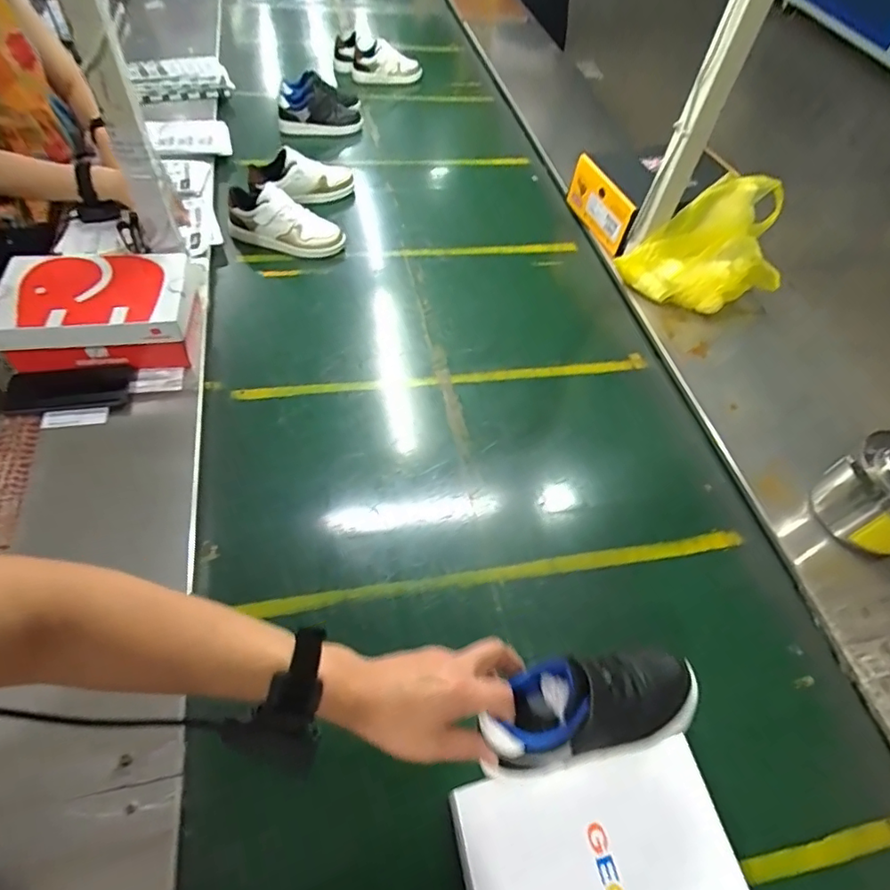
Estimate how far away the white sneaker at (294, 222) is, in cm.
104.2
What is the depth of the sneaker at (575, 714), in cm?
45.3
